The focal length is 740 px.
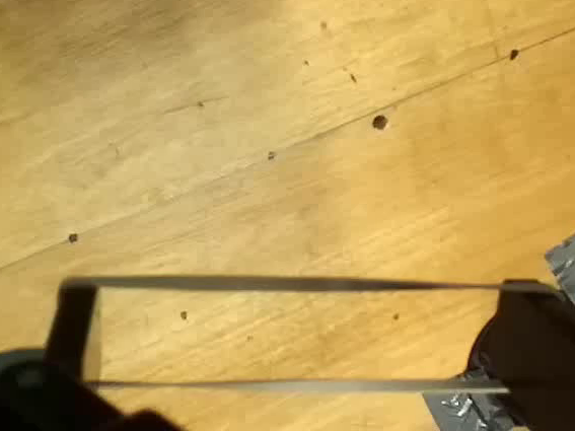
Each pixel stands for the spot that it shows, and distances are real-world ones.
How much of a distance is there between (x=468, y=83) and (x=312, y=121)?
0.325 feet

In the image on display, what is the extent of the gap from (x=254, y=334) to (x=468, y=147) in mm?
180

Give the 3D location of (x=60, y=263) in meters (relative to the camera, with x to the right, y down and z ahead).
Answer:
(-0.137, 0.029, 0.436)

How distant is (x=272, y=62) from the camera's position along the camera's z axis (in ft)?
1.427

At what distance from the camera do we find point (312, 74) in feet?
1.461

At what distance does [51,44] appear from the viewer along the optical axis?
0.392 m

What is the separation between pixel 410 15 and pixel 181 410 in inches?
11.31

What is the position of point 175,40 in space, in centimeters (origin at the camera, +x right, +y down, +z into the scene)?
(-6.3, -9.9, 41.3)

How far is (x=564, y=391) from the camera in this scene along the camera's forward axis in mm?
145

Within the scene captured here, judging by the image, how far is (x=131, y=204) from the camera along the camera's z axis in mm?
437

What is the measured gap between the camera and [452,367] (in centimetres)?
54.7

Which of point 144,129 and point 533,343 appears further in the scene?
point 144,129

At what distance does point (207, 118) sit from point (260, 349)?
161 mm

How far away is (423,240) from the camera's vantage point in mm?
506

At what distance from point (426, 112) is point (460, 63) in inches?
1.36

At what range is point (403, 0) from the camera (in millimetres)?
447

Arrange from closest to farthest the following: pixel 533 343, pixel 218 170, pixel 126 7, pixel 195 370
pixel 533 343 → pixel 126 7 → pixel 218 170 → pixel 195 370

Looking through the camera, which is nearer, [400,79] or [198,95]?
[198,95]

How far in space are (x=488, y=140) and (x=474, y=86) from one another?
0.037m

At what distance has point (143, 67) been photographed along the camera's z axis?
1.353 ft

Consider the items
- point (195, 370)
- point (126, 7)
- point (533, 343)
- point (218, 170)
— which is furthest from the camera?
point (195, 370)

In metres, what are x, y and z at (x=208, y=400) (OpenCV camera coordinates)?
(-0.053, 0.123, 0.497)
